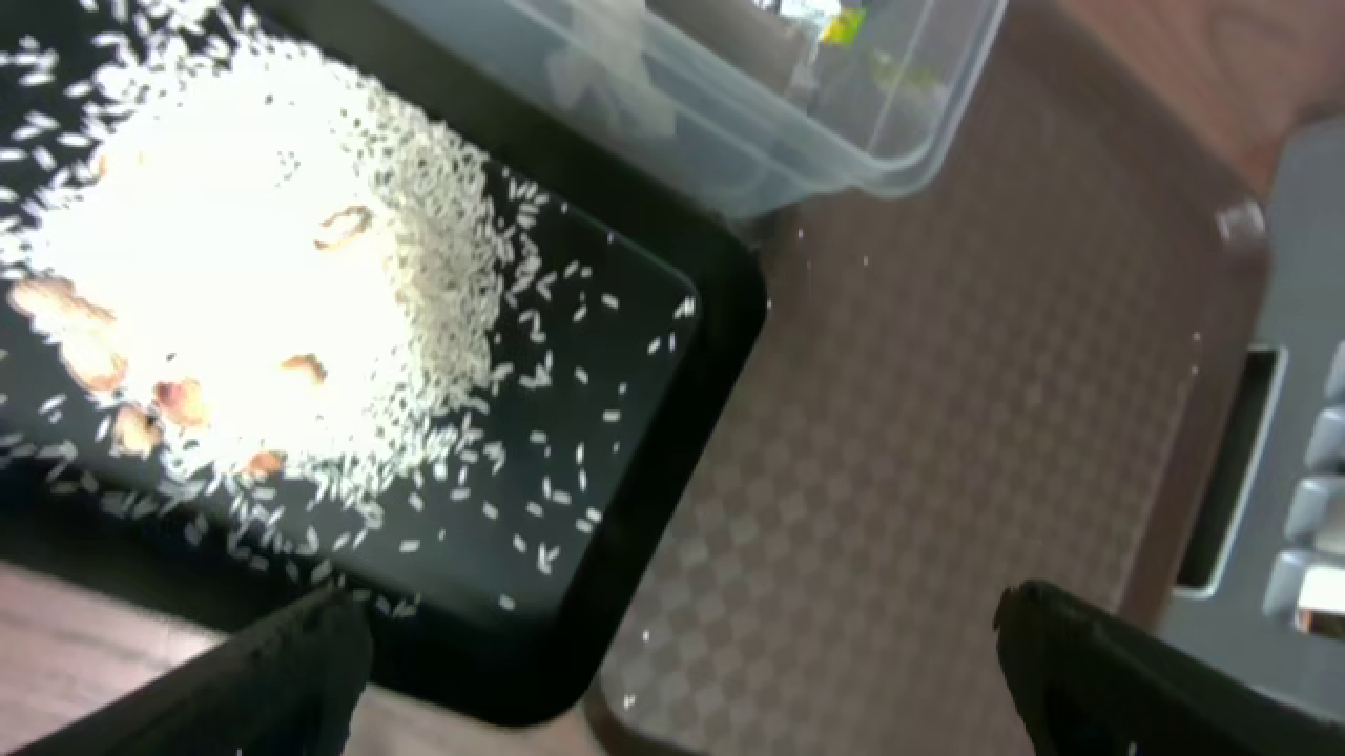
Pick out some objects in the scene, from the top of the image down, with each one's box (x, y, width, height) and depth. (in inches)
1. clear plastic container: [378, 0, 627, 218]; 7.4 in
2. black tray: [0, 0, 765, 724]; 10.3 in
3. white rice pile: [0, 0, 540, 529]; 9.0 in
4. brown textured tray: [601, 2, 666, 754]; 13.9 in
5. gray plastic organizer: [1160, 118, 185, 602]; 13.8 in
6. brown nut: [95, 147, 54, 31]; 8.4 in
7. brown nut: [313, 206, 59, 46]; 9.3 in
8. brown nut: [8, 277, 108, 59]; 8.3 in
9. brown nut: [59, 332, 69, 61]; 8.4 in
10. brown nut: [280, 355, 48, 31]; 9.2 in
11. brown nut: [153, 378, 57, 50]; 8.7 in
12. brown nut: [113, 405, 49, 53]; 8.5 in
13. brown nut: [246, 452, 38, 25]; 9.0 in

